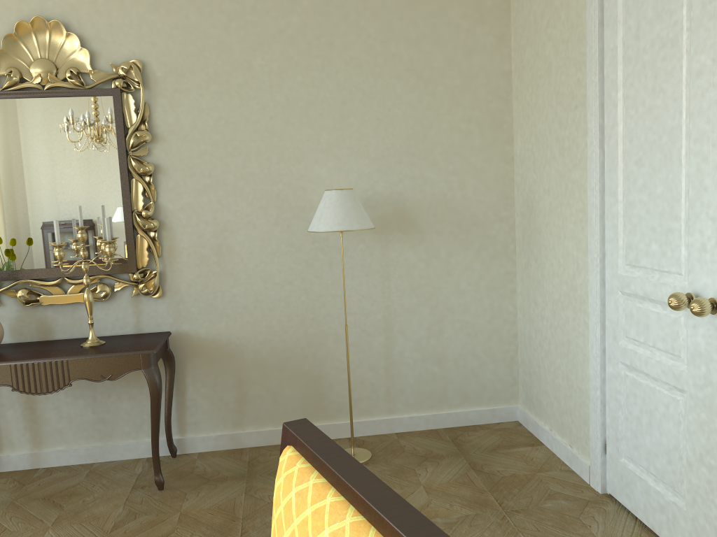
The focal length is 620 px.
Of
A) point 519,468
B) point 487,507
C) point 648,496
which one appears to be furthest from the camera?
point 519,468

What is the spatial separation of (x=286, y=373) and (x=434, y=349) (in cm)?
94

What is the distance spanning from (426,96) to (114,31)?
1.83 m

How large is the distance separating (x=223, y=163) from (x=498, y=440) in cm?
233

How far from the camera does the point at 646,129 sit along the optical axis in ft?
8.27

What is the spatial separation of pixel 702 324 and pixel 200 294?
8.65 ft

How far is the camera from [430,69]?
12.3 feet

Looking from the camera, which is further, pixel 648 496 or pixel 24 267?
pixel 24 267

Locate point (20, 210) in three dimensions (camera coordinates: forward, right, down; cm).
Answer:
(349, -190, -33)

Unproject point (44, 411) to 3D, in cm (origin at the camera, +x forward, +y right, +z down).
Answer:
(367, -185, 85)

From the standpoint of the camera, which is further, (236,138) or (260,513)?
(236,138)

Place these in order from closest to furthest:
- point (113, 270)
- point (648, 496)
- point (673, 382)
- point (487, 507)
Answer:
1. point (673, 382)
2. point (648, 496)
3. point (487, 507)
4. point (113, 270)

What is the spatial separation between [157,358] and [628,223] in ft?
7.86

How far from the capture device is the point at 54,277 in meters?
3.60

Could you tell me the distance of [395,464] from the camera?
3.48 meters

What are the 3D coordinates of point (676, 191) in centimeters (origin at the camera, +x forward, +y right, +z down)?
(236, 121, -29)

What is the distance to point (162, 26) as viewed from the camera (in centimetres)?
353

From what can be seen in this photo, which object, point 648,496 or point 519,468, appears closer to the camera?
point 648,496

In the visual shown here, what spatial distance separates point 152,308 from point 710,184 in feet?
9.62

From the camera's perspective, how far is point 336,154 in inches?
147

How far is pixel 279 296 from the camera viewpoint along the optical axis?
378 centimetres

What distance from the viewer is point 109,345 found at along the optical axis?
3342 mm

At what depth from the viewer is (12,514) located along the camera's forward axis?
3.13 metres
